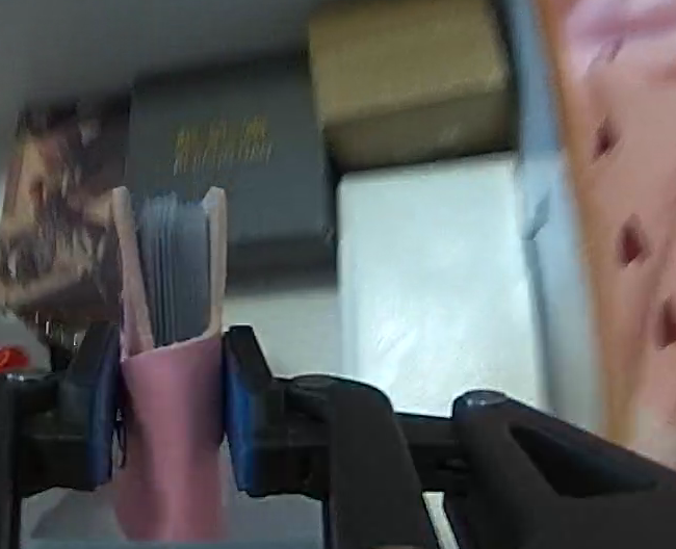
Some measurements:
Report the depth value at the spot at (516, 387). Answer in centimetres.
The distance between the lens and the spot at (516, 387) is 22.5 cm.
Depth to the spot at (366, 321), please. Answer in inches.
The range from the camera to the spot at (366, 321) is 9.5 in.
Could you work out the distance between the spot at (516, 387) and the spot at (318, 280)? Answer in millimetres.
Measured in 3D, the distance from the spot at (516, 387) to the spot at (318, 280) is 82 mm.
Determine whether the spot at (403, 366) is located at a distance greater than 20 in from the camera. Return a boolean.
false
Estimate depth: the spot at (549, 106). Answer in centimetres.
Seen from the camera, the spot at (549, 106) lies at a depth of 17.6 cm.
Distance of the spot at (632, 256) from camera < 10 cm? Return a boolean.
false
